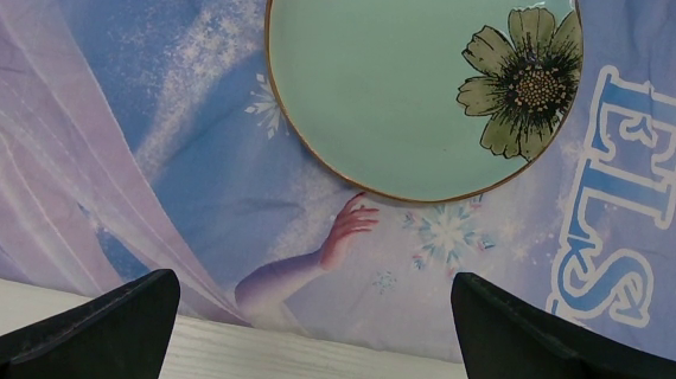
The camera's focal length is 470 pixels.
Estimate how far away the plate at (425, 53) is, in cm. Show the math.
Physical size ~ 19.5 cm
Edges: (269, 69), (580, 69)
Apparent size = 580 - 269 = 311 px
Depth = focal length * physical size / apparent size = 470 * 19.5 / 311 = 29.5 cm
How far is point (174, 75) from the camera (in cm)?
27.8
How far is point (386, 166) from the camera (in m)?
0.291
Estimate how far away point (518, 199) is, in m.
0.304
